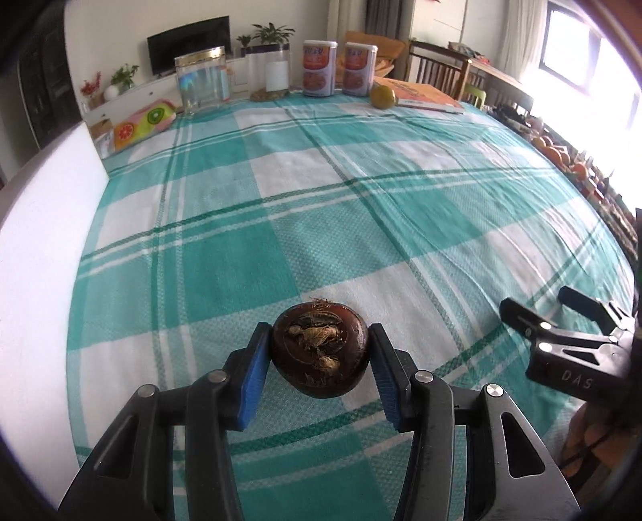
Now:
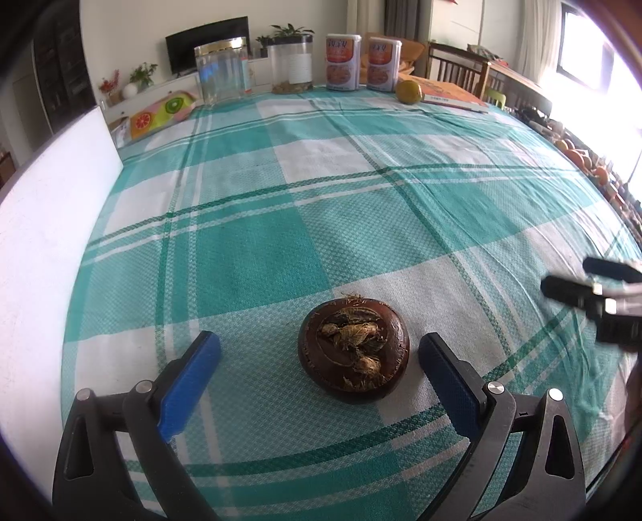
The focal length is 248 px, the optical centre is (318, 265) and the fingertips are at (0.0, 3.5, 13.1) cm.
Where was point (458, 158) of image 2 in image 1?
[425, 165]
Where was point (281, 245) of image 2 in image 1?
[257, 257]
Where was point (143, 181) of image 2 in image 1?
[129, 195]
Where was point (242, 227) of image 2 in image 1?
[222, 241]
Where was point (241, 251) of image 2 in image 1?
[222, 264]
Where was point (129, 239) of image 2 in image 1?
[121, 253]
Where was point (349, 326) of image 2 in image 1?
[311, 328]
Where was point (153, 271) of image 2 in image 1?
[145, 283]
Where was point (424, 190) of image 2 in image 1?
[388, 200]
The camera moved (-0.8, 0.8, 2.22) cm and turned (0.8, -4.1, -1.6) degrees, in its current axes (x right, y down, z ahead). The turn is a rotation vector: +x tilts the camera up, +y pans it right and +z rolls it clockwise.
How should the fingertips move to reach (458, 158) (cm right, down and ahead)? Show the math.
In image 1: (425, 165)
Lens distortion: too large to triangulate
Depth by eye ≈ 22.8 cm
Right of the camera ≈ 15.8 cm
Down from the camera ≈ -12.0 cm
From the fingertips = (right, down, depth) − fingertips = (15.8, -12.0, 22.8) − (0.0, 3.5, 13.1) = (15.8, -15.5, 9.7) cm
Between the fingers? no
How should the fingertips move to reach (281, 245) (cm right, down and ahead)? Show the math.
In image 1: (257, 257)
Lens distortion: small
Without the rotation = (257, 257) rotated by (-0.8, 4.1, 1.6) degrees = (276, 259)
Shift in y = 259 − 245 = 14 px
Pixels from centre = 259 − 265 = -6 px
Depth = (focal length × move down − pixels from centre × move ahead) ÷ shift = (248 × 0.8 − (-6) × 2.22) ÷ 14 = (198.4 − (-13.32)) ÷ 14 = 211.72 ÷ 14 = 15.1 cm
Right of the camera = (x − centre x) × depth ÷ focal length = (281 − 318) × 15.1 ÷ 248 = -2.3 cm
Down from the camera = (y − centre y) × depth ÷ focal length = (245 − 265) × 15.1 ÷ 248 = -1.2 cm
From the fingertips = (right, down, depth) − fingertips = (-2.3, -1.2, 15.1) − (0.0, 3.5, 13.1) = (-2.3, -4.7, 2.0) cm
Between the fingers? no
